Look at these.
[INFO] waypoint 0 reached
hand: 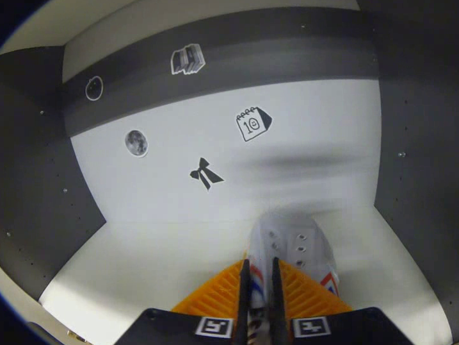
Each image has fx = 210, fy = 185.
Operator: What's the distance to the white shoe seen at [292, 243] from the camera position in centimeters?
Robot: 17.7cm
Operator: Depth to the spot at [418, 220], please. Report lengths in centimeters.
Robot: 13.4cm
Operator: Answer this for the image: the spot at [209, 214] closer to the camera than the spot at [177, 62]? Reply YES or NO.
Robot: NO
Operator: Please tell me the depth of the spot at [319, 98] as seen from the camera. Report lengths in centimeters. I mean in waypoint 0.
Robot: 20.2cm
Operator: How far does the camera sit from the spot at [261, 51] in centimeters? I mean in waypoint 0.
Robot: 19.1cm
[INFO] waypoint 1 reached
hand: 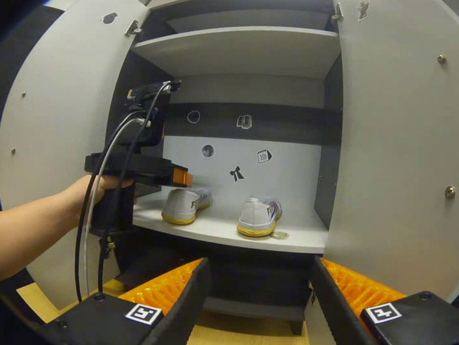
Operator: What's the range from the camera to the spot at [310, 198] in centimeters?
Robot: 55.8cm
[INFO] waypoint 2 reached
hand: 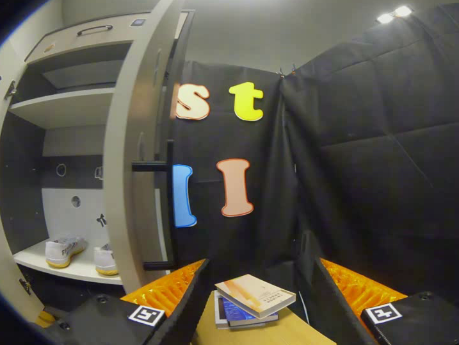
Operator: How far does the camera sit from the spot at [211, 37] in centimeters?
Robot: 107.1cm
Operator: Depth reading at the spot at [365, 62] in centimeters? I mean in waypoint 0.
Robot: 16.8cm
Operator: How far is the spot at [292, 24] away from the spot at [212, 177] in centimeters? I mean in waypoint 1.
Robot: 58.8cm
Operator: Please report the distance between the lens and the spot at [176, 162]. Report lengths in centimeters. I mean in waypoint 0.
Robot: 26.8cm
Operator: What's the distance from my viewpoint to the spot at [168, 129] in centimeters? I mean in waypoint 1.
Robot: 63.8cm
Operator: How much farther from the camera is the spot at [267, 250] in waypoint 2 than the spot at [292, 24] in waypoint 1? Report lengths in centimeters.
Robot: 57.2cm
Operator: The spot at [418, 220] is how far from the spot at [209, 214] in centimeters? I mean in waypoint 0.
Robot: 27.2cm
